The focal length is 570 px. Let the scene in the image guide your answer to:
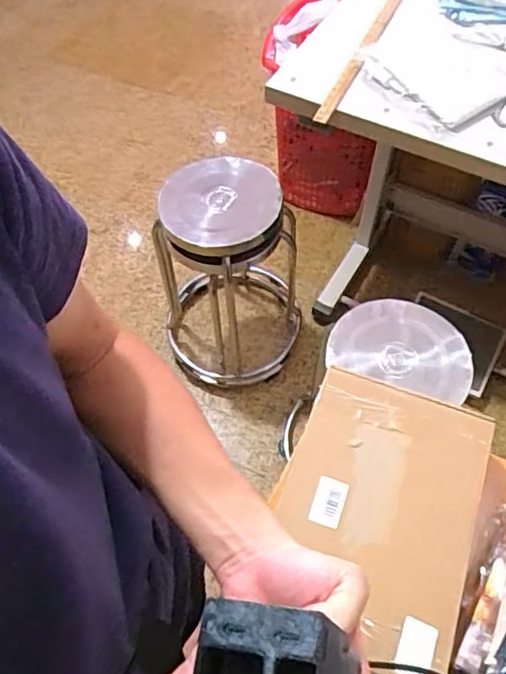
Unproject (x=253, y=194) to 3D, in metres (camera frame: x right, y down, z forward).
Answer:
(0.001, -0.301, 1.199)

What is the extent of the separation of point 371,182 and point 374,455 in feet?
4.51

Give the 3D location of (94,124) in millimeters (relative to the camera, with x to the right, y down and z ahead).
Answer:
(-558, -749, 1988)

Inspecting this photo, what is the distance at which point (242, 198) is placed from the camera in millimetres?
1195

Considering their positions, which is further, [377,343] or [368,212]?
[368,212]

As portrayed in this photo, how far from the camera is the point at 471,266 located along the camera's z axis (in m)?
1.73

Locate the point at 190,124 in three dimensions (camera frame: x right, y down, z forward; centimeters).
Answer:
(-22.1, -74.7, 198.6)

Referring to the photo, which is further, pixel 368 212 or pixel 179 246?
pixel 368 212

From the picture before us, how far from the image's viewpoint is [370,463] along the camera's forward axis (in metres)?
0.65

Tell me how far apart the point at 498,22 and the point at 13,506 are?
1285mm

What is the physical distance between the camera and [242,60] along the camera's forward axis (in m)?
2.19

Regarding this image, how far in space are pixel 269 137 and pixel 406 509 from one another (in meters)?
1.64

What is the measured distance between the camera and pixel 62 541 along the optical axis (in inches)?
12.69

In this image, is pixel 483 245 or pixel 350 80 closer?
pixel 350 80

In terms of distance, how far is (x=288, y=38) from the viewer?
150.2cm

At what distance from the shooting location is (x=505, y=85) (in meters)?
1.09

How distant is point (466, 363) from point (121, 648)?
32.09 inches

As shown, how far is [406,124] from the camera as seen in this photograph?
3.427 ft

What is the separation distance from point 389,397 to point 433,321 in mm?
492

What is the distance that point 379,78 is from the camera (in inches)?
42.89

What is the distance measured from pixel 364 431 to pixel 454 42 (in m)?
0.94

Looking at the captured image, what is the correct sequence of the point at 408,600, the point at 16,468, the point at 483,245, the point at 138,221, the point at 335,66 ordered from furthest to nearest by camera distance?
the point at 138,221
the point at 483,245
the point at 335,66
the point at 408,600
the point at 16,468

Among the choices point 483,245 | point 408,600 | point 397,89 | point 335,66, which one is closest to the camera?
point 408,600
